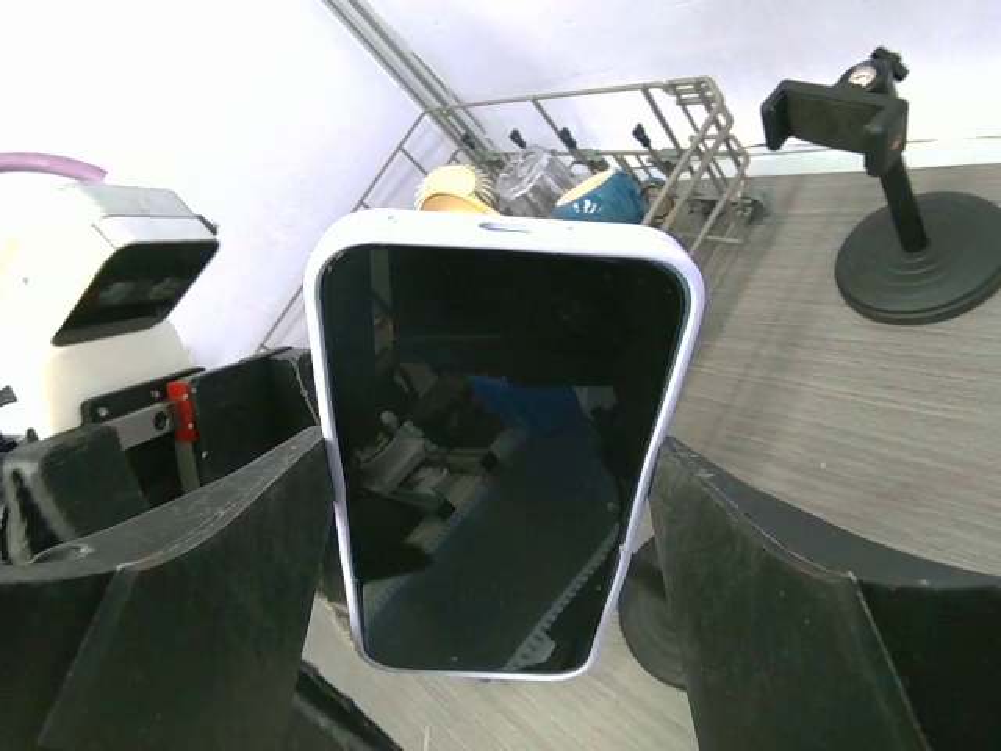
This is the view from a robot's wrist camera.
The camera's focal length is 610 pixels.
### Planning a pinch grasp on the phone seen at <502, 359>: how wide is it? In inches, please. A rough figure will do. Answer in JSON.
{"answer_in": 3}

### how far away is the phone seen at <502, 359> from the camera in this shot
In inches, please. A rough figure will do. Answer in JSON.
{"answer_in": 5}

